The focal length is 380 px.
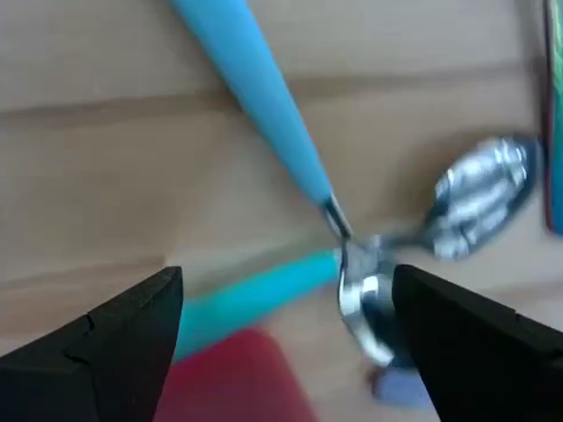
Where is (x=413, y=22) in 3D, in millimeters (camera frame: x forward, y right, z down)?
(108, 36, -52)

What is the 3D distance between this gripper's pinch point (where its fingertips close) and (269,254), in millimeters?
23

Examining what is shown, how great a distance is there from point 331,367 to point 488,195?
0.313 ft

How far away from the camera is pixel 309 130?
0.115 metres

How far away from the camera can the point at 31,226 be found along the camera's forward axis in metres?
0.105

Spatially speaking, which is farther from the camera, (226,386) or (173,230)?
(226,386)

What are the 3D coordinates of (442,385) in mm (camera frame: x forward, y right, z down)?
(86, 35, 38)

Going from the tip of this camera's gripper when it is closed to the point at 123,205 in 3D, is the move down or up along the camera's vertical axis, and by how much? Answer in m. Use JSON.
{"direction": "up", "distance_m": 0.022}

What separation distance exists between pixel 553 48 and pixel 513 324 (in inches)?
3.75

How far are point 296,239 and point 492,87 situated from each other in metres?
0.079

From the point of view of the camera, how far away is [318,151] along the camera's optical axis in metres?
0.119

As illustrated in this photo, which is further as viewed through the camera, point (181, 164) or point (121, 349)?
point (181, 164)

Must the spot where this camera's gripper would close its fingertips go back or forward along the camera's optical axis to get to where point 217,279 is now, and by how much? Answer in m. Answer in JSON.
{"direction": "forward", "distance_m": 0.021}

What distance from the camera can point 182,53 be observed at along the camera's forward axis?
0.314 feet

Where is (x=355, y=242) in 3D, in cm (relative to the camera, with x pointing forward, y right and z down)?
(12.9, 2.5, 1.0)

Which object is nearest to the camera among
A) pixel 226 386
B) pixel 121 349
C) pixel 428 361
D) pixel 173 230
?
pixel 121 349

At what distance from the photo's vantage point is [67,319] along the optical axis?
0.400 feet

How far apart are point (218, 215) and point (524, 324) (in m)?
0.082

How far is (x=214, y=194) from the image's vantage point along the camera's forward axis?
0.116 metres

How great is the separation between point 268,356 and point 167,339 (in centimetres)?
7.1

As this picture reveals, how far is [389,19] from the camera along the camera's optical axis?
0.348ft

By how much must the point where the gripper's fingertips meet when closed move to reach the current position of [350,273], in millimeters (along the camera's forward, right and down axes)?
(17, 20, 1)

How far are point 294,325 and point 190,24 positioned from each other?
112mm

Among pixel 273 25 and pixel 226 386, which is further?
pixel 226 386

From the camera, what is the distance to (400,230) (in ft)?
0.466

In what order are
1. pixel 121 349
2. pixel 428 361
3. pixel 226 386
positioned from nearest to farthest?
pixel 121 349
pixel 428 361
pixel 226 386

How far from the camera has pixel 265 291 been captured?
12.4cm
